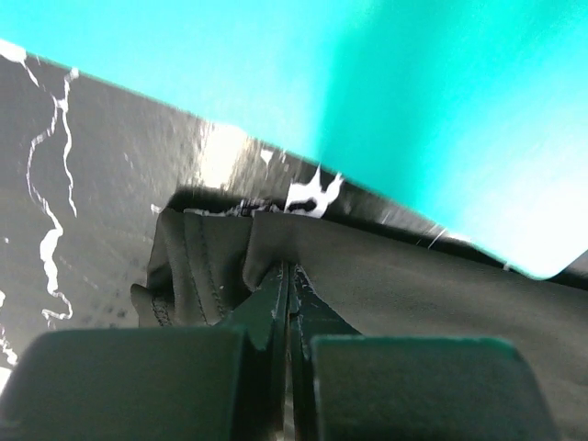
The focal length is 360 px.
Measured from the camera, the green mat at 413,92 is 0.094 meters away.
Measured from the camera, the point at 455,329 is 0.153 meters away.
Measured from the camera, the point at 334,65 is 0.095 meters away.
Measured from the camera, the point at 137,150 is 0.127 meters away.
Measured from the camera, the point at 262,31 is 0.094 meters away.
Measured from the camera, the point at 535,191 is 0.099 meters away.
